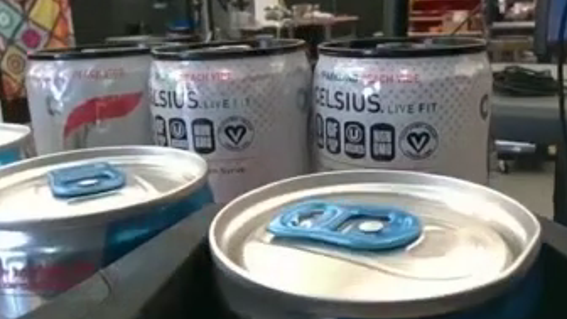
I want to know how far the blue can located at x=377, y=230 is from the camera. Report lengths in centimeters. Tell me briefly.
Around 8.8 cm.
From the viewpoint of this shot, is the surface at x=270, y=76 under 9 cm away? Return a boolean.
False
